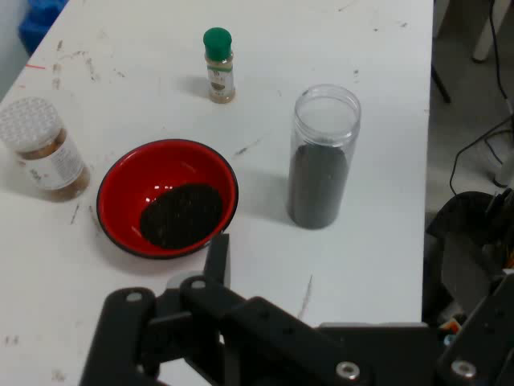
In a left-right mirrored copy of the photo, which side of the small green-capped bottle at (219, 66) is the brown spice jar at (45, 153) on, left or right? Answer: right
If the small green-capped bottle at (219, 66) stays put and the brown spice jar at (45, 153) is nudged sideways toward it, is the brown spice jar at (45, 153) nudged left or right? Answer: right
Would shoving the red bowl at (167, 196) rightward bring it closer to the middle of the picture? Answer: yes
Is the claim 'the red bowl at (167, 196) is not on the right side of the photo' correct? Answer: yes
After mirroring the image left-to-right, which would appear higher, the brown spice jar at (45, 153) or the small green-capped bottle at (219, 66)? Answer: the small green-capped bottle
